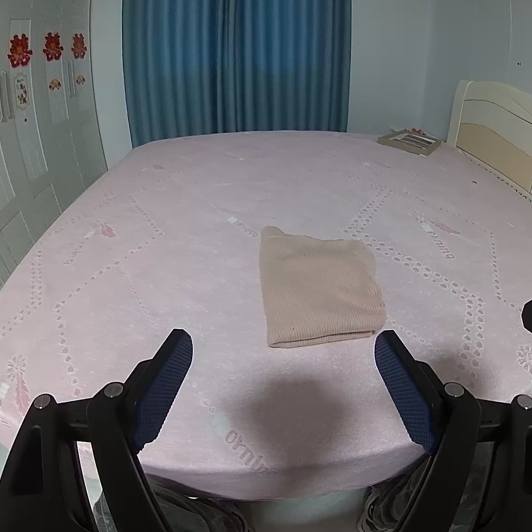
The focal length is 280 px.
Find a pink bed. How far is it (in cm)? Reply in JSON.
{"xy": [130, 262], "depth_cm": 58.8}
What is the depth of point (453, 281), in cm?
54.7
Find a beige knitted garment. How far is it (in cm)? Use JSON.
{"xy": [319, 289], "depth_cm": 45.3}
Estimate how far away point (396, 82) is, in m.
1.907
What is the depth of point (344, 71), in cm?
182.7
